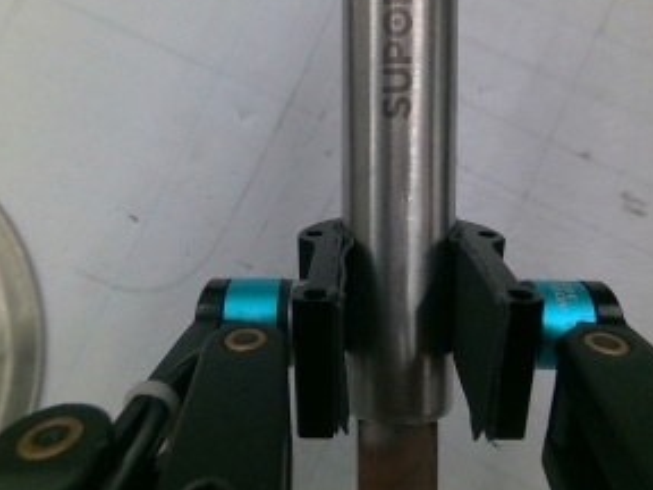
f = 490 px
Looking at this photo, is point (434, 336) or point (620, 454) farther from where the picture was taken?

point (434, 336)

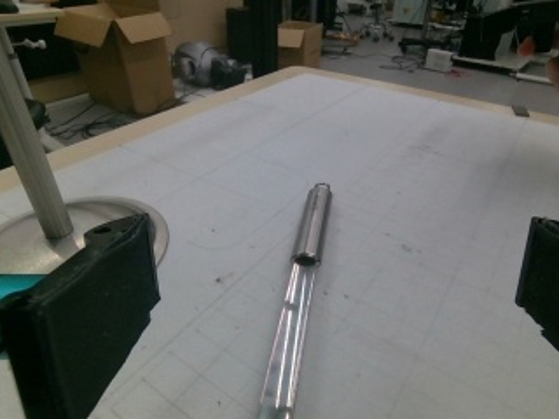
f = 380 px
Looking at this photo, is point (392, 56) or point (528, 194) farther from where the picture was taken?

point (392, 56)

